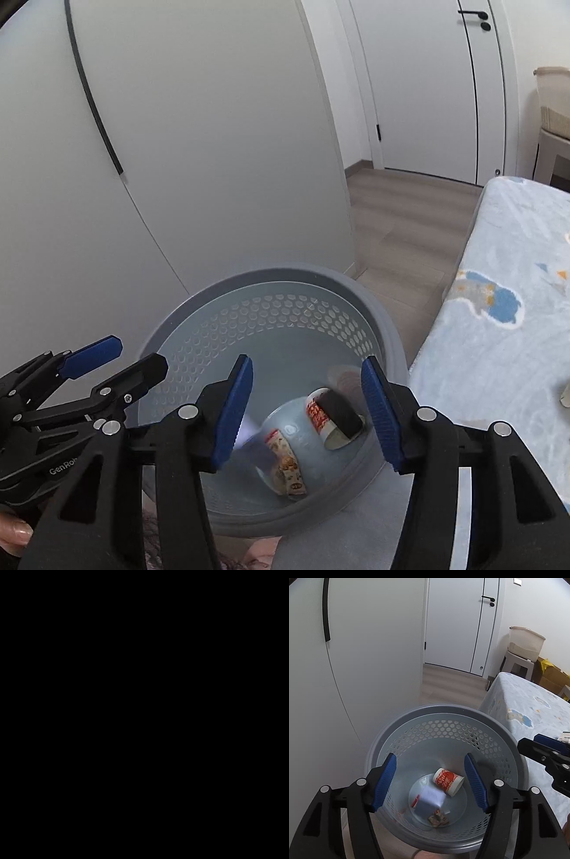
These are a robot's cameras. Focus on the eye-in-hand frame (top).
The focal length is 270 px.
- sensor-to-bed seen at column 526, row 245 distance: 22 cm
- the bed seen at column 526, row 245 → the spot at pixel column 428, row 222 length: 92 cm
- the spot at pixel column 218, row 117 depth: 42 cm
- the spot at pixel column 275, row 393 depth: 40 cm
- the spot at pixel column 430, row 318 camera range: 71 cm
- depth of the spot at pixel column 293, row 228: 65 cm
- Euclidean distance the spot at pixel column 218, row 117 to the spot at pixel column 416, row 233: 90 cm
